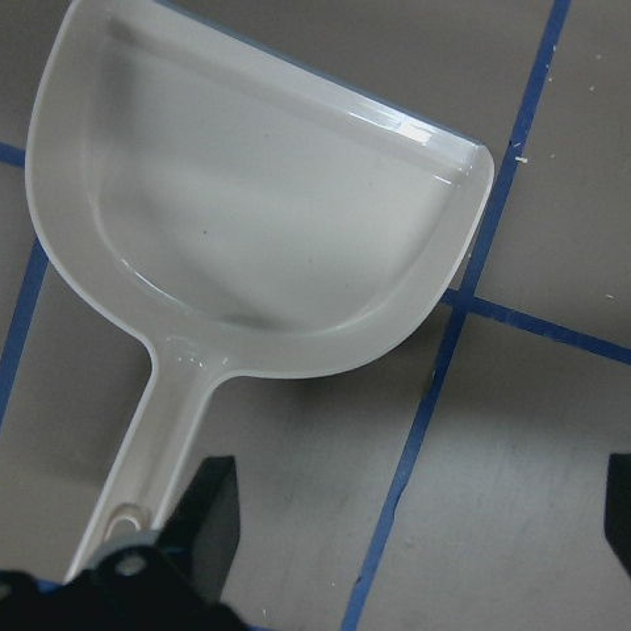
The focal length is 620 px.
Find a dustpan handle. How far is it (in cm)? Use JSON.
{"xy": [137, 493], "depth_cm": 28.8}
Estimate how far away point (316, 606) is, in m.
0.39
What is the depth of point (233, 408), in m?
0.36
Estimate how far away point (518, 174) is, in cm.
37.3
